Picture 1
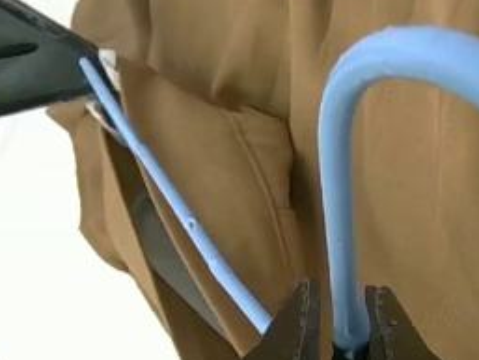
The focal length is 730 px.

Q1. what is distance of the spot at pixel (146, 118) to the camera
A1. Approximately 0.316 m

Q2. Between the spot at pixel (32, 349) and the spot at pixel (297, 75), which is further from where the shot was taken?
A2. The spot at pixel (32, 349)

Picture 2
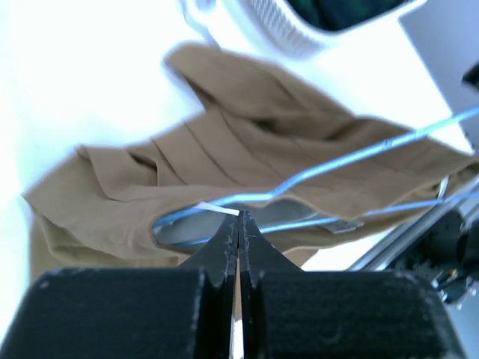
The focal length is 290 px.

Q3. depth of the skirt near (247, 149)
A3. Approximately 0.436 m

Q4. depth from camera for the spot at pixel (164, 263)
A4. Approximately 0.365 m

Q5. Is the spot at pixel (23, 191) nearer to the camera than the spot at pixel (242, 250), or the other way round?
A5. The spot at pixel (242, 250)

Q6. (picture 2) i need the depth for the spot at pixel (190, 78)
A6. Approximately 0.441 m

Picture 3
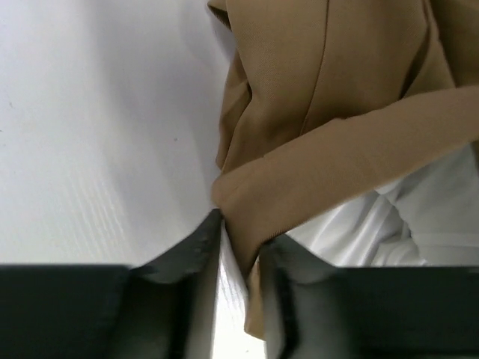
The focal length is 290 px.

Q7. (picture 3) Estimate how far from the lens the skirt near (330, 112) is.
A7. Approximately 0.174 m

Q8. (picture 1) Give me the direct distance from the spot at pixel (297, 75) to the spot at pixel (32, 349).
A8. Approximately 0.230 m

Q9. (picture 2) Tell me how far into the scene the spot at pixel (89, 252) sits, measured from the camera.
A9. Approximately 0.339 m

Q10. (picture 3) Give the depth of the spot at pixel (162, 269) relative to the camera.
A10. Approximately 0.075 m

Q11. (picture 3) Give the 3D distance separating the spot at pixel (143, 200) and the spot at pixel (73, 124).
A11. Approximately 0.060 m

